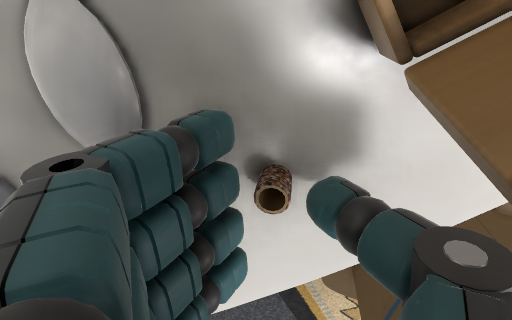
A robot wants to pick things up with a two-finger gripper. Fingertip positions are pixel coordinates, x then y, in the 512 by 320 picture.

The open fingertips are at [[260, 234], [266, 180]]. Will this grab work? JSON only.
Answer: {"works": false, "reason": "finger_hits_object"}

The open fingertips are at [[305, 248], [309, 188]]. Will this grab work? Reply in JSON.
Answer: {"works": false, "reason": "slips"}

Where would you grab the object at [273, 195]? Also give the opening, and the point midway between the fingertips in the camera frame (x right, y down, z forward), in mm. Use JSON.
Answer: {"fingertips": [[241, 175], [309, 187]], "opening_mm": 44, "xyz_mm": [12, 14, 197]}

